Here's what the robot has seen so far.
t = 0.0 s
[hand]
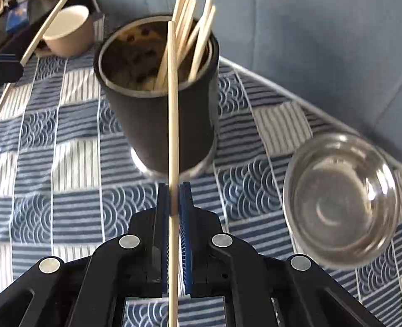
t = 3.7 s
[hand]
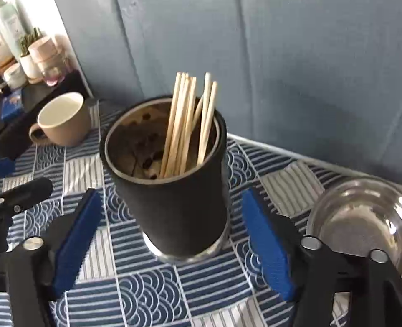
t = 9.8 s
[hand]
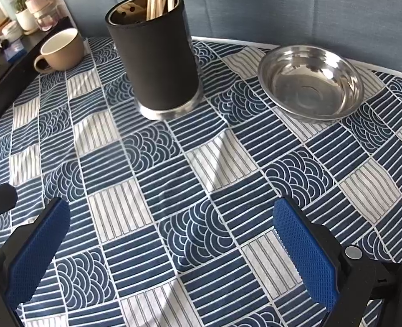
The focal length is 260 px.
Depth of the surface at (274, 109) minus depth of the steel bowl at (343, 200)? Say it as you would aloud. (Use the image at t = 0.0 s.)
Six centimetres.

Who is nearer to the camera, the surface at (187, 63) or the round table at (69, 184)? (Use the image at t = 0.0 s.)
The surface at (187, 63).

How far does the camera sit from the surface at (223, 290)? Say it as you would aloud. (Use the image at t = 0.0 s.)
Seven centimetres.

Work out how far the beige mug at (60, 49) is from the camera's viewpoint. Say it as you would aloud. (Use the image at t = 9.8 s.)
Forty-four centimetres.

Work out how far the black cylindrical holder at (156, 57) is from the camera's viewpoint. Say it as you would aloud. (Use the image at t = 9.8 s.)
Thirty centimetres.

